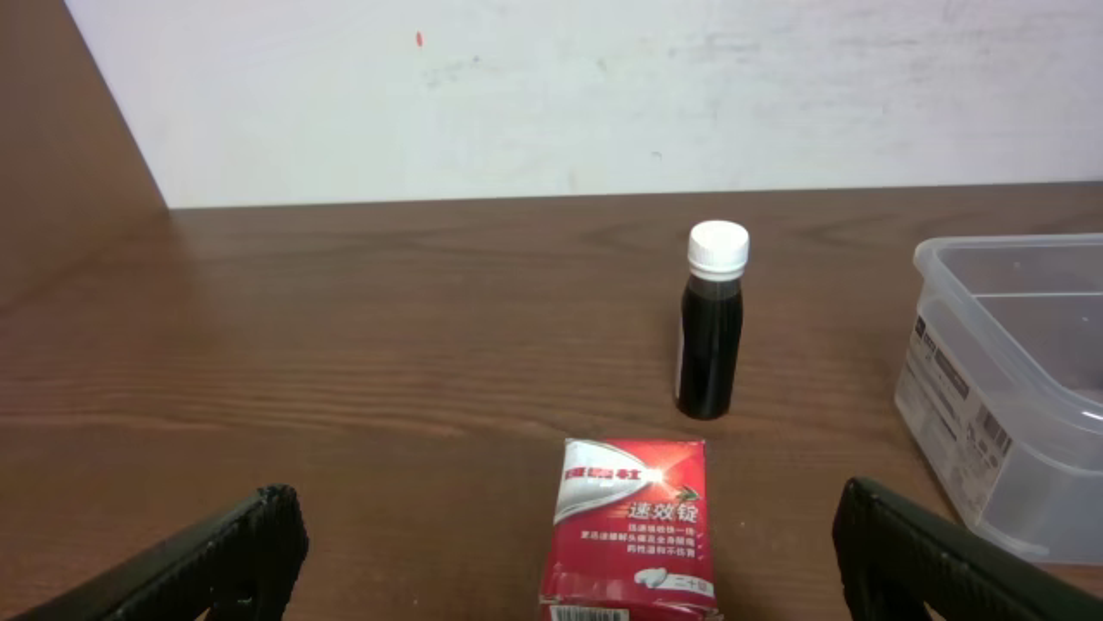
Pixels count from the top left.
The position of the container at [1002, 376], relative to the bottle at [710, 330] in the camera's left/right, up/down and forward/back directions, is 10 centimeters right, 2 centimeters down and 7 centimeters back.
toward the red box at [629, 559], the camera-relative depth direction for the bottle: closer
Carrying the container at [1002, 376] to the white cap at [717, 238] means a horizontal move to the left in the frame.
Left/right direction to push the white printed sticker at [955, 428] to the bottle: left.
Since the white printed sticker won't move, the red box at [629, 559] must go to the right in the image to meet it.
